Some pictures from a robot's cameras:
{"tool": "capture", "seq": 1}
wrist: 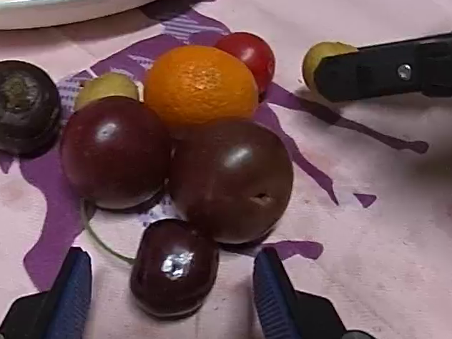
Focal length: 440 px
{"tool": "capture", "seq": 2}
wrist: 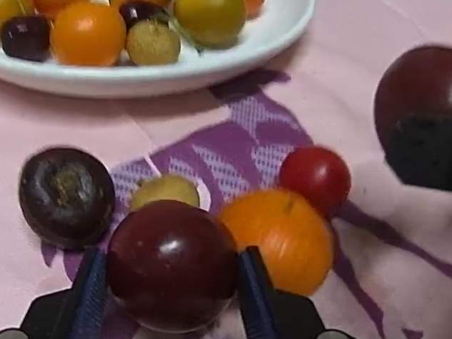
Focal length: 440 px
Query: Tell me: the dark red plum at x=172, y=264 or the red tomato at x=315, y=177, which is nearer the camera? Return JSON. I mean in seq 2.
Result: {"value": "dark red plum"}
